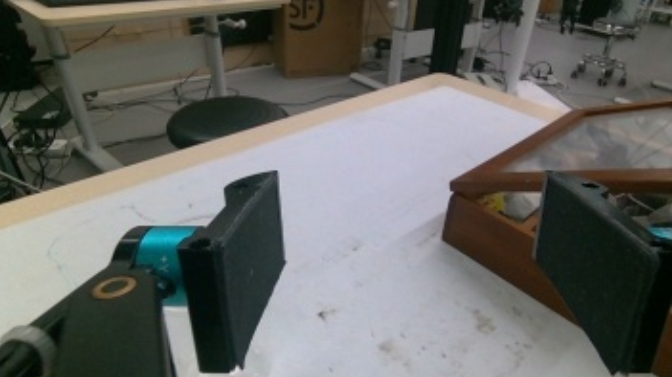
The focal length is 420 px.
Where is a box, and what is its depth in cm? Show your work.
Position in the image: (318, 23)
Endpoints: (274, 21), (362, 21)
Span in the image = 362 − 274 = 88 px
Physical span ≈ 54.3 cm
Depth = focal length × physical span ÷ span in the image = 420 × 54.3 ÷ 88 = 259.2 cm
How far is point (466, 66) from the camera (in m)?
2.748
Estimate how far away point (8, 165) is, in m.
1.342
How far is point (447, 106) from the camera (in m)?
0.657
